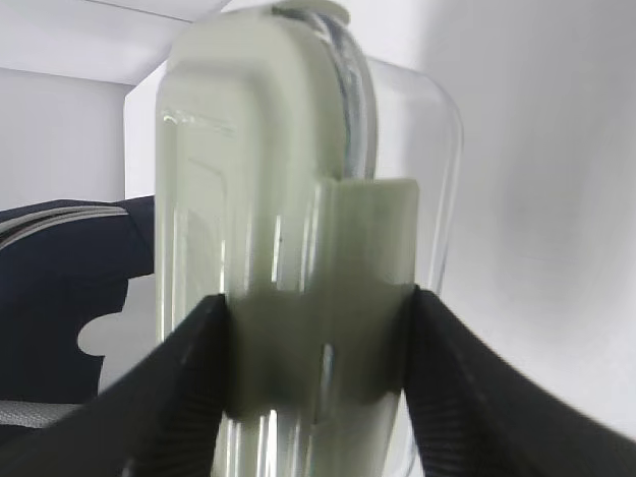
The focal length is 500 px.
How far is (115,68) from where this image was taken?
737 mm

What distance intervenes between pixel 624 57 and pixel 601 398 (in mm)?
122

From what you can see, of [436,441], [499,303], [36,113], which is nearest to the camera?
[436,441]

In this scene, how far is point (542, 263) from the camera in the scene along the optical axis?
7.98 inches

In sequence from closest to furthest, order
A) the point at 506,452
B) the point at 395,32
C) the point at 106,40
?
the point at 506,452 → the point at 395,32 → the point at 106,40

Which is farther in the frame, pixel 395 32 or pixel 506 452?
pixel 395 32

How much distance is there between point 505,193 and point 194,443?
173 millimetres

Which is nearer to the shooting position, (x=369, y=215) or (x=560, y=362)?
(x=369, y=215)

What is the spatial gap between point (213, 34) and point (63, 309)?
27.5cm

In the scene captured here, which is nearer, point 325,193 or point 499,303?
point 325,193

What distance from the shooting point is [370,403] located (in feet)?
0.36

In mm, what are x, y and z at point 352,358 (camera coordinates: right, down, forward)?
(7, 25, 105)

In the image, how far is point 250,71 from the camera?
0.336ft

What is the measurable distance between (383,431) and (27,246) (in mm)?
298

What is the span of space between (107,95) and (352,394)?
878 millimetres

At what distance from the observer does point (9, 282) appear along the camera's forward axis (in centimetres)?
31.7

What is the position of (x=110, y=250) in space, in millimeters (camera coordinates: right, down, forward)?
(-146, 8, 355)

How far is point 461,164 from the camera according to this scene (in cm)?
23.5

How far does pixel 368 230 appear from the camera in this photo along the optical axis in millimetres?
98

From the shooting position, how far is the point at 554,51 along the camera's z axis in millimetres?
195

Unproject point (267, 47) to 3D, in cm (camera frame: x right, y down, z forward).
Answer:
(-1.0, -3.9, 10.1)

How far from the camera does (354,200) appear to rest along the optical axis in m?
0.10

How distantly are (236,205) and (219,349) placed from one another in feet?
0.10
